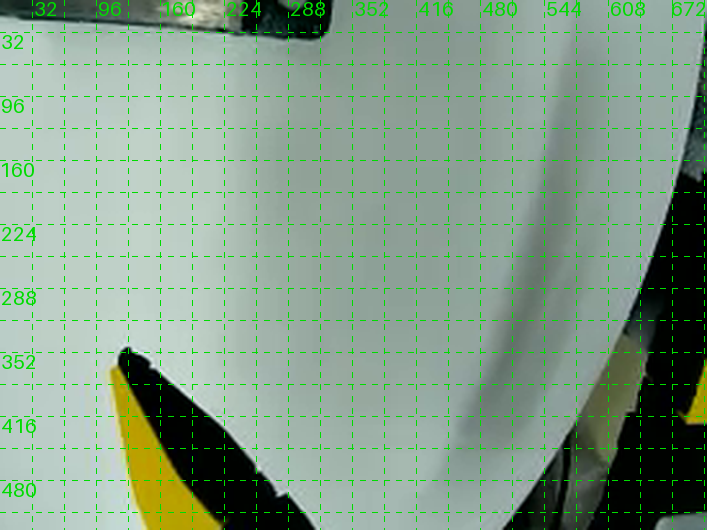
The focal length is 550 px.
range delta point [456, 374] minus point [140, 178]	6.2 cm.
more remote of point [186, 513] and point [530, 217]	Point [530, 217].
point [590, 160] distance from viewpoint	22.1 cm.
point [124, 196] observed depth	20.1 cm.
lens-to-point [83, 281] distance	21.7 cm.
